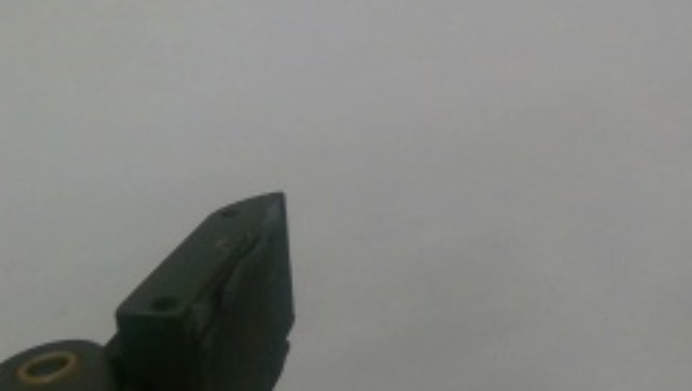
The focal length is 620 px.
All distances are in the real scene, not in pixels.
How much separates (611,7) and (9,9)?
23.1 centimetres

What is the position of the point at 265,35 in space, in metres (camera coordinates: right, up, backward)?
(-0.028, 0.059, -0.237)

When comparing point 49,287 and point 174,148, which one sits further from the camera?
point 174,148

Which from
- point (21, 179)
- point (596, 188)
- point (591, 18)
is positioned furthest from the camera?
point (591, 18)

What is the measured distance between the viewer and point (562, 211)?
6.93 inches

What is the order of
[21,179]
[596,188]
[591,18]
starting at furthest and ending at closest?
[591,18], [21,179], [596,188]

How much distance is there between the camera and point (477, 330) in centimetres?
15.6

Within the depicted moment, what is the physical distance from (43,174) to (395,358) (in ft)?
0.415

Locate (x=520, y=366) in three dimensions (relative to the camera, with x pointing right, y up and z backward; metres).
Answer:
(0.044, -0.043, -0.148)

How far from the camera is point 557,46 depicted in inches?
8.62

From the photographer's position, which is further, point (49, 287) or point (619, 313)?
point (49, 287)

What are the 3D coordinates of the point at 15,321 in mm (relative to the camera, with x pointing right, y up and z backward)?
(-86, -34, -175)

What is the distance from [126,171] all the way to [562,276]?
0.137m

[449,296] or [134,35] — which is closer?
[449,296]

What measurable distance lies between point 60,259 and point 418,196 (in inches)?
4.06

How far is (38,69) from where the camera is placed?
23.7 centimetres

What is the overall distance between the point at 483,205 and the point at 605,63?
78 mm

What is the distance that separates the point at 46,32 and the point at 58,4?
16 millimetres

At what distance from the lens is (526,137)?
19.5 centimetres

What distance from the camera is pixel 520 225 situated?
174mm

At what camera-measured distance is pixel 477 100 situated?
0.207 m

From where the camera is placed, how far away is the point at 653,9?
226 millimetres

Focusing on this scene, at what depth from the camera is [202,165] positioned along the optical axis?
0.202 m
